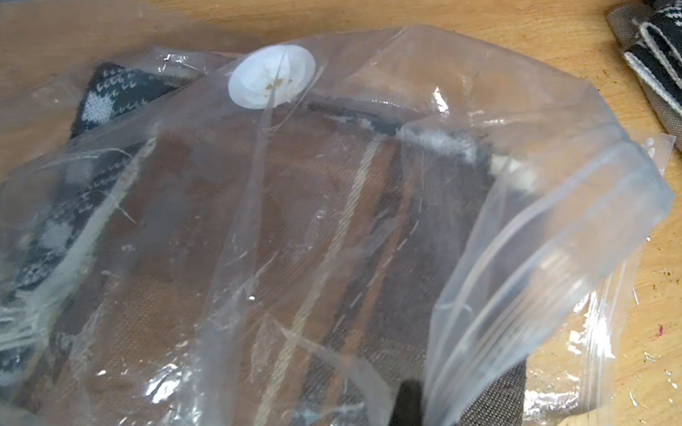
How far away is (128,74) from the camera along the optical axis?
12.13 inches

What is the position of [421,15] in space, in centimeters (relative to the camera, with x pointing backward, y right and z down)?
(-39.3, 9.0, -20.6)

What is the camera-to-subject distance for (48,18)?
404 millimetres

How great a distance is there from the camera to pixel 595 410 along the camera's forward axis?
30.0 cm

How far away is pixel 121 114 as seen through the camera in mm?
313

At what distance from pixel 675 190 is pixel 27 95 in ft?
2.058

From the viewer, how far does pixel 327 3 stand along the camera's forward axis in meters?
0.401

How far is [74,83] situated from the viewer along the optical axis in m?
0.386

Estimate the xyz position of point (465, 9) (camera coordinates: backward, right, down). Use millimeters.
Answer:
(-392, 142, -217)

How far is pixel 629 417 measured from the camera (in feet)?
0.975

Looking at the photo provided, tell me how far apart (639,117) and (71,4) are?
595mm

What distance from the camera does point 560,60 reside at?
37.2 cm

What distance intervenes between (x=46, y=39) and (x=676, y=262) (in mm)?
637

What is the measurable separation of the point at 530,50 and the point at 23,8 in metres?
0.510

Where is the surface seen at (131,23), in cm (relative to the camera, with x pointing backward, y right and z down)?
(-40.3, -20.2, -17.8)

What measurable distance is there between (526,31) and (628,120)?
0.476ft

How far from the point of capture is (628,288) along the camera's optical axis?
0.313 meters

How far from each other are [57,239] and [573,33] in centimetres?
49.8
